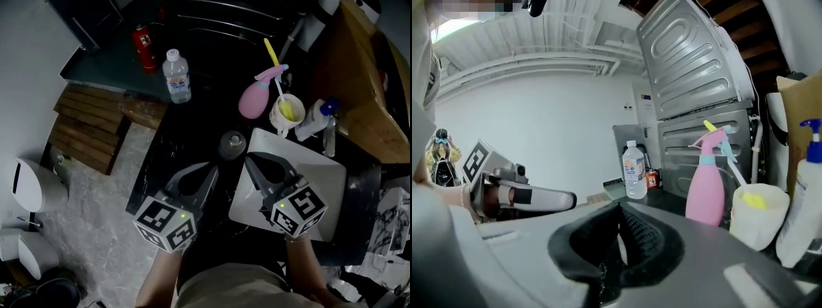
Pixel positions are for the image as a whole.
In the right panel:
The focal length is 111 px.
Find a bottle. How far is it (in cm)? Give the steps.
Pixel: (634, 172)
Opposite edges: (623, 171), (644, 169)
Size in the image = sqrt((644 - 623)^2 + (171 - 169)^2) = 21 px
Real size ≈ 7.3 cm
Distance = focal length * real size / size in the image = 111 * 7.3 / 21 = 38.6 cm
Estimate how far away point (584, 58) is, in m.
1.540
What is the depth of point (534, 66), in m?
1.395
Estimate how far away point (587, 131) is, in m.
1.939
